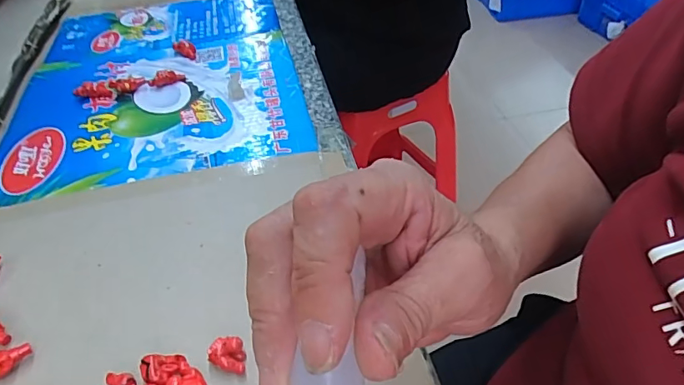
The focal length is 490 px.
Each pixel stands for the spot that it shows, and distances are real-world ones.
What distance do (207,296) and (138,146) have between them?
0.632 feet

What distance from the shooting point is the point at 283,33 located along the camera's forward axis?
1.992 feet

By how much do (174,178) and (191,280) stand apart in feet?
0.370

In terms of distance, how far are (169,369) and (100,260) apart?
0.116 meters

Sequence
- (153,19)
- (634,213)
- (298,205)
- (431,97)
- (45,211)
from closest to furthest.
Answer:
(298,205) → (634,213) → (45,211) → (153,19) → (431,97)

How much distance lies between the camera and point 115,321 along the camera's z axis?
0.298 m

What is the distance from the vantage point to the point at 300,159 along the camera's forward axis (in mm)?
420

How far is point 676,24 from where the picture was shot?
10.13 inches

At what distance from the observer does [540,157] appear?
0.355 m

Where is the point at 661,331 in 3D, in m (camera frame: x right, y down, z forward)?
(0.124, 0.054, 0.199)

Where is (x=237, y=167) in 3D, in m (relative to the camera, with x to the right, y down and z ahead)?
(-0.089, -0.022, 0.411)

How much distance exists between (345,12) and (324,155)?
0.464 meters

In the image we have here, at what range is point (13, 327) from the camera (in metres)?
0.297

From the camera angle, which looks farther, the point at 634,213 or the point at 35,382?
the point at 35,382

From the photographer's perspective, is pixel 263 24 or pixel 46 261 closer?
pixel 46 261

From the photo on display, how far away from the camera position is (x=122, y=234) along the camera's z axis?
0.359 metres

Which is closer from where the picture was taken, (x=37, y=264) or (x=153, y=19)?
(x=37, y=264)

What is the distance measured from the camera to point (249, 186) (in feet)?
1.303

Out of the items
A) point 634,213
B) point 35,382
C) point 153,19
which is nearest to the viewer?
point 634,213

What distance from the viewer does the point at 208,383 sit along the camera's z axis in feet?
0.879

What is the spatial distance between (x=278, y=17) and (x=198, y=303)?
461 millimetres

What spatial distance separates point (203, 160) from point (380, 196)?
0.302m

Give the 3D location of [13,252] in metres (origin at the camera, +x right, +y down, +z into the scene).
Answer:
(-0.241, 0.044, 0.348)
